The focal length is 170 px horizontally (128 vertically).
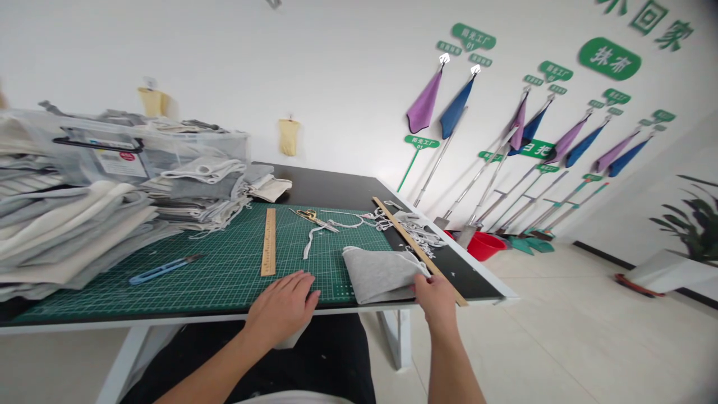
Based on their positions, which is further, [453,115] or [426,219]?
[453,115]

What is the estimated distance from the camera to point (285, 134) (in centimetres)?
122.5

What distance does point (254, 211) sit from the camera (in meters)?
0.603

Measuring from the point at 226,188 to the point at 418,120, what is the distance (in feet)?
4.371

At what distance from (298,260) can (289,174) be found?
116.6cm

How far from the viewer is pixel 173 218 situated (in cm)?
44.0

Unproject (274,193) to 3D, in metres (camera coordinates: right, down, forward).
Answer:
(-0.326, -0.040, 0.698)

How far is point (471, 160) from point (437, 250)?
149.2 centimetres

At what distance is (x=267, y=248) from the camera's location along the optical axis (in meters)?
0.433

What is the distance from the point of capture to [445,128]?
1349 millimetres

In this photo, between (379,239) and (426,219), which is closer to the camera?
(379,239)

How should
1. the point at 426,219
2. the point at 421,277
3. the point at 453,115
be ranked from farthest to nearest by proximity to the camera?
the point at 453,115 > the point at 426,219 > the point at 421,277

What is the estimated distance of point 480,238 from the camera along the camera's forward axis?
1.814 m

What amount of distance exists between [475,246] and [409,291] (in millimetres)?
1895

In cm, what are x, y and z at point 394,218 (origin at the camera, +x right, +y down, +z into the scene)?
(16.6, 10.1, 73.3)

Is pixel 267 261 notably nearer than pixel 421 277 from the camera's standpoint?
No

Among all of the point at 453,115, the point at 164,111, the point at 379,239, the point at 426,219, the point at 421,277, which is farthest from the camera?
the point at 453,115

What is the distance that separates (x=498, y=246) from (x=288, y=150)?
2284mm

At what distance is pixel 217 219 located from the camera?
1.641 ft

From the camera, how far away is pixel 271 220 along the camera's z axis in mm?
564

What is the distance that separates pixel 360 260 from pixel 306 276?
0.410ft

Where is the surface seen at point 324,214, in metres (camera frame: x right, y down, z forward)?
(-0.121, 0.073, 0.667)

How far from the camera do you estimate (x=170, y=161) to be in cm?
58.4
